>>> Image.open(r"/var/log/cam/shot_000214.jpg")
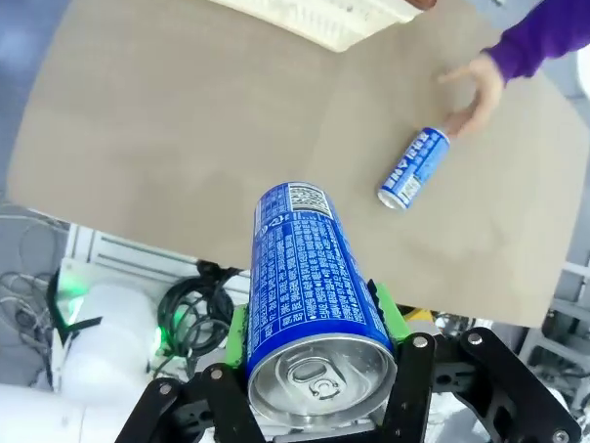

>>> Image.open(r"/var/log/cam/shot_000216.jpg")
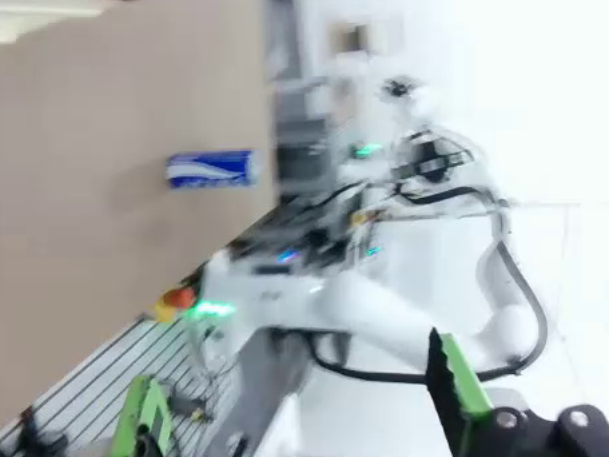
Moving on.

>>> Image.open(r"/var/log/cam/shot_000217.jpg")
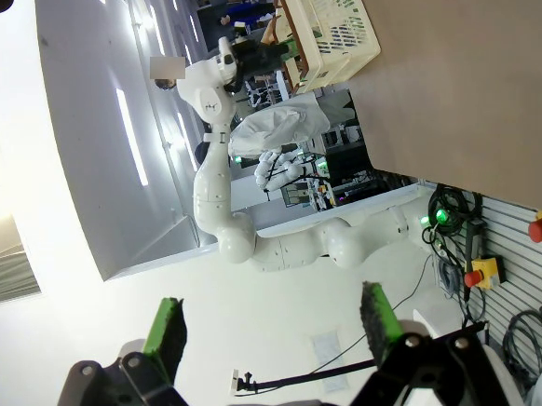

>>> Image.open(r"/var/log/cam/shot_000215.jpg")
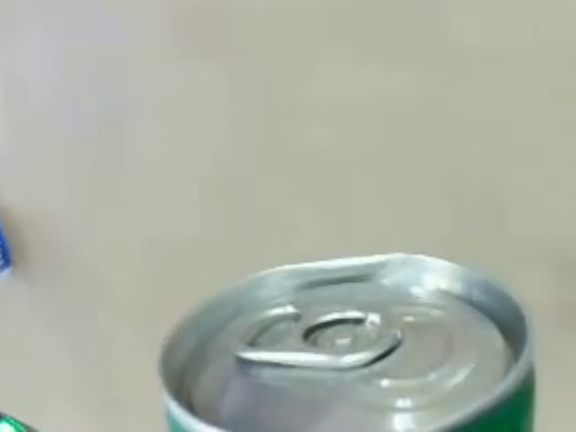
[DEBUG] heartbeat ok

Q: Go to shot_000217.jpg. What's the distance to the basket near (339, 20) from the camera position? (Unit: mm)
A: 735 mm
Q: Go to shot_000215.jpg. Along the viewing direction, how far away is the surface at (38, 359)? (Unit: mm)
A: 482 mm
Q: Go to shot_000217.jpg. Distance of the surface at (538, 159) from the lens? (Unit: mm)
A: 353 mm
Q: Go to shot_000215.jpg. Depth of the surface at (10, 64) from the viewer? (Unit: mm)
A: 373 mm
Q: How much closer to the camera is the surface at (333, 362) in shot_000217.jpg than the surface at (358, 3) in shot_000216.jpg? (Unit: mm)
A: 1877 mm
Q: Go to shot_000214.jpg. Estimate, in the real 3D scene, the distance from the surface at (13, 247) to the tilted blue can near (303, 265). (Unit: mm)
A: 1483 mm
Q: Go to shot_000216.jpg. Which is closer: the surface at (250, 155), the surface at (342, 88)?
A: the surface at (250, 155)
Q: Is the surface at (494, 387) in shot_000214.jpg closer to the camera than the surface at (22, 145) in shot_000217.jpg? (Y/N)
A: Y
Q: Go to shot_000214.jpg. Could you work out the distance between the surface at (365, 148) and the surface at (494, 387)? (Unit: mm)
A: 459 mm
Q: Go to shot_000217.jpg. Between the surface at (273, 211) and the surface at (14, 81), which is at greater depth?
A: the surface at (273, 211)
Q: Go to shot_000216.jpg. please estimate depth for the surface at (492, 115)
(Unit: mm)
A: 3867 mm
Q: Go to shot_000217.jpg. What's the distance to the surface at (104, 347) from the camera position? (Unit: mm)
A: 2144 mm
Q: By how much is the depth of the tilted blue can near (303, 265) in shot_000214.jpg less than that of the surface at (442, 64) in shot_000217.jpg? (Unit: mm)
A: 394 mm
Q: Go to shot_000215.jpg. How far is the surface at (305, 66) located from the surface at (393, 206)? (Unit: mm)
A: 55 mm
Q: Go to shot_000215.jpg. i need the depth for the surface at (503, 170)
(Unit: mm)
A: 201 mm
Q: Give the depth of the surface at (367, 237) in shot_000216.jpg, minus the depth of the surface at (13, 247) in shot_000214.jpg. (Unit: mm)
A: 2135 mm
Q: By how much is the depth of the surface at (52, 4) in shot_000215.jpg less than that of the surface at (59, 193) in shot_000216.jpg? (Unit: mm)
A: 135 mm
